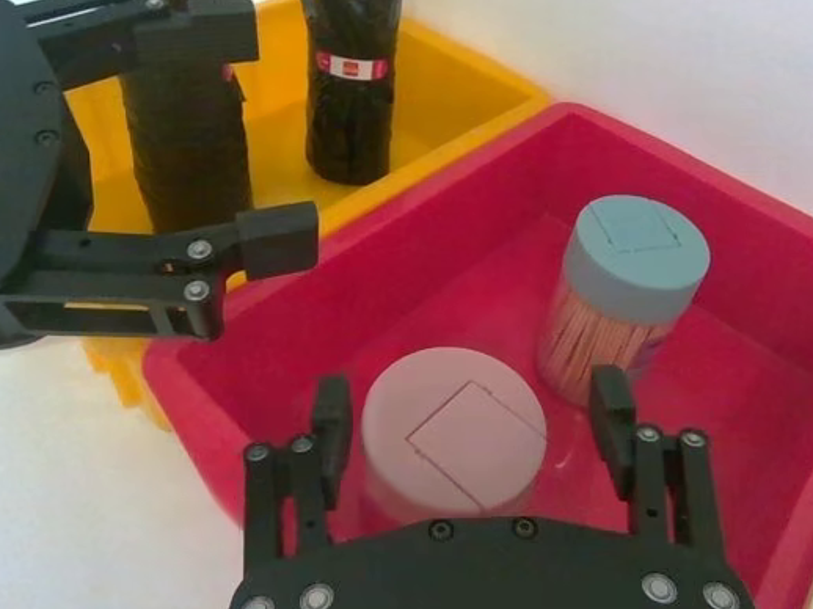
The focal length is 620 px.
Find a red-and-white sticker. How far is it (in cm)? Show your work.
Location: (352, 69)
Edge pixels: (318, 63), (388, 72)
Apparent size = sqrt((388 - 318)^2 + (72 - 63)^2) = 71 px
Actual size ≈ 3.4 cm
Distance from the camera = focal length * actual size / apparent size = 620 * 3.4 / 71 = 29.7 cm
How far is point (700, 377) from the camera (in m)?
0.274
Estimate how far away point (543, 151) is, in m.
0.300
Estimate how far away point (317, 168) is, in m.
0.345
